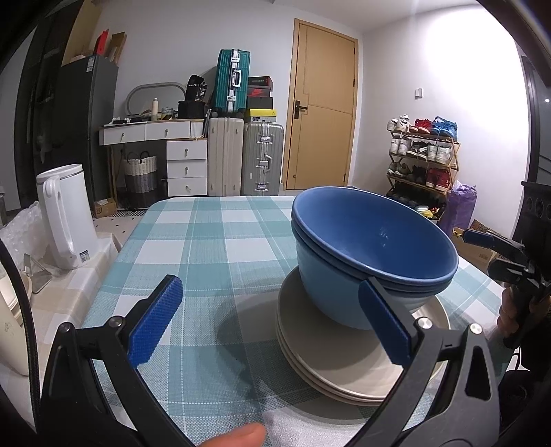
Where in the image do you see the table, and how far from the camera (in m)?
(214,240), 0.423 m

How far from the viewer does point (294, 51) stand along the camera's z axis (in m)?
2.278

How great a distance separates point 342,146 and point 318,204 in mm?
3141

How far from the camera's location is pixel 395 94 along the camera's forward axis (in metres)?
2.128

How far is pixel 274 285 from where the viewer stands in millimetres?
310

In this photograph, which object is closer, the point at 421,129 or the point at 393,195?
the point at 421,129

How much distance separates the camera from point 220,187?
202.1cm

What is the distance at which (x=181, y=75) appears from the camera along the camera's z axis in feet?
6.615

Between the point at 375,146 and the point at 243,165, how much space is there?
6.439 feet

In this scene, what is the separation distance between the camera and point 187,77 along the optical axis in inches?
80.97

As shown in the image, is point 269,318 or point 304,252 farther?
point 269,318

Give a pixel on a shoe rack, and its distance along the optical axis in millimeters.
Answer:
[423,154], 1541 millimeters

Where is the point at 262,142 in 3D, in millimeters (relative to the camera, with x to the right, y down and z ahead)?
(-63, -682, 1918)

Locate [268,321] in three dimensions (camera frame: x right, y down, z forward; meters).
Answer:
(-0.001, 0.136, 0.241)

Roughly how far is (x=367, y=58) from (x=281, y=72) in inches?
63.61

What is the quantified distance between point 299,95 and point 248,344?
2992 mm

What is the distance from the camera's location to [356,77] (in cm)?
263.7

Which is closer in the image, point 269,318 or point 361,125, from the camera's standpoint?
point 269,318

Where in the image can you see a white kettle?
[65, 216]

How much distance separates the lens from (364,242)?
0.780 ft
